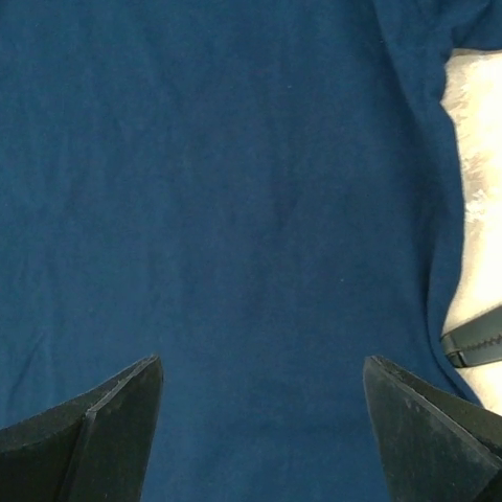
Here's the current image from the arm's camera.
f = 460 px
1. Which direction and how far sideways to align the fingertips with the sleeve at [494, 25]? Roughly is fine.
Estimate: 11 cm to the right.
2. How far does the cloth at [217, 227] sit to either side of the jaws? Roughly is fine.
Just about 3 cm to the left.
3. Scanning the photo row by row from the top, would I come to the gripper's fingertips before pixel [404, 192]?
No.
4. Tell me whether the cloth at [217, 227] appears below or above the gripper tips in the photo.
In the photo, the cloth at [217, 227] is above the gripper tips.
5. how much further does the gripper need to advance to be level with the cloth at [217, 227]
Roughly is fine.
12 cm ahead.
